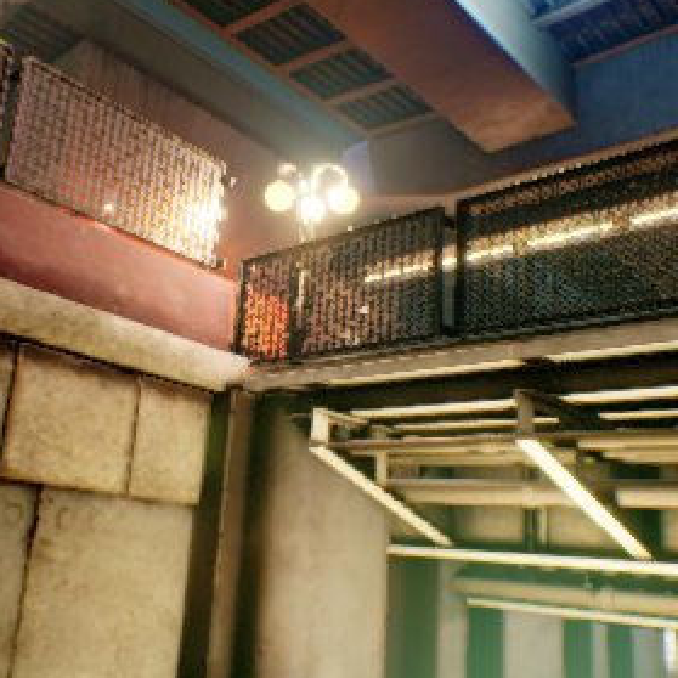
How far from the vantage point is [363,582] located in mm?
7516

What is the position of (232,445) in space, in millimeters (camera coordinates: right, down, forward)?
(-1015, 984, 7074)

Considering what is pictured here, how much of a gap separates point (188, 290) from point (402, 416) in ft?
7.85

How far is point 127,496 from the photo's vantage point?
254 inches

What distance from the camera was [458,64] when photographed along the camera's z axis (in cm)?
1540

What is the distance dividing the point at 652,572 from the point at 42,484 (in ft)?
16.4

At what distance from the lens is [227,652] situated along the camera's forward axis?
672 cm

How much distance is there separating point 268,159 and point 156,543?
15840 millimetres

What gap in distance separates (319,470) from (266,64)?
520 inches

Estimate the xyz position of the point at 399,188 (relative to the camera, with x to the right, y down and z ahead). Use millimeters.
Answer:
(1409, -3788, 19870)

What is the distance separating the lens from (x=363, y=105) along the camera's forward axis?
20036mm

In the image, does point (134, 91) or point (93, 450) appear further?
point (134, 91)

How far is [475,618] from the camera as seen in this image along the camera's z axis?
9702mm

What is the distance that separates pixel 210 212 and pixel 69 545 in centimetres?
367

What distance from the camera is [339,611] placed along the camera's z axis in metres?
7.18

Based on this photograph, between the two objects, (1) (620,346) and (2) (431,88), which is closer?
(1) (620,346)

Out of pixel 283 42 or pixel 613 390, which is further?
pixel 283 42

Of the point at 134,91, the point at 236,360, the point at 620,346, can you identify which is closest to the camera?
the point at 620,346

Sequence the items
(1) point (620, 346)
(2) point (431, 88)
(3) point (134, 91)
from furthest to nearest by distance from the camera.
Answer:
(3) point (134, 91) > (2) point (431, 88) > (1) point (620, 346)

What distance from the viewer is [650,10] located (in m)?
16.1

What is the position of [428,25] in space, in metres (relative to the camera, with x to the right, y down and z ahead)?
(1.53, -5.66, 14.30)

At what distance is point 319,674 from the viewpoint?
6869 millimetres

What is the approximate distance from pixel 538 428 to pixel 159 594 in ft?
12.2
